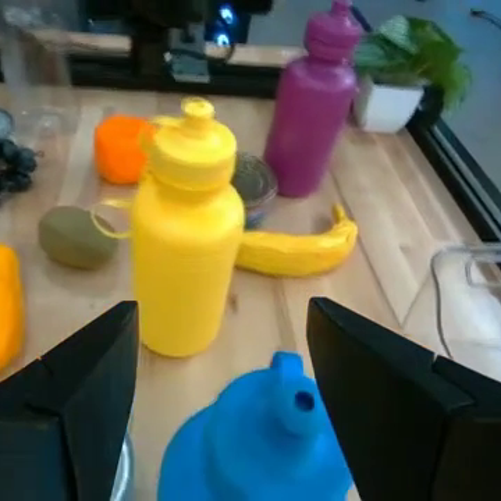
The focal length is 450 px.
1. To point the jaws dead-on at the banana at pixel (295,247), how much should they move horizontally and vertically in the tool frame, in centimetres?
Right: 8.3 centimetres / down: 8.6 centimetres.
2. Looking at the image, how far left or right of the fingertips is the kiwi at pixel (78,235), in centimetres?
Left: 10.5 centimetres.
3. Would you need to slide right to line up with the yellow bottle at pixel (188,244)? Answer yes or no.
No.
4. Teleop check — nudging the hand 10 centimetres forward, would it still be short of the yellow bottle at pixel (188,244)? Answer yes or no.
Yes.
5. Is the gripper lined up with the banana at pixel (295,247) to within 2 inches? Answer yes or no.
No.
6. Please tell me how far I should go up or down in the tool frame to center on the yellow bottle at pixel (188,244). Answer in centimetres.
Down: 3.6 centimetres.
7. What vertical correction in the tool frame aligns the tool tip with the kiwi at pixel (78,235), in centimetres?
Down: 7.0 centimetres.
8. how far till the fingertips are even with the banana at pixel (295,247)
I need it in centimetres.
28.1 centimetres.
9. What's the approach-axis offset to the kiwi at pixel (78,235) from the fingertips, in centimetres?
26.5 centimetres.
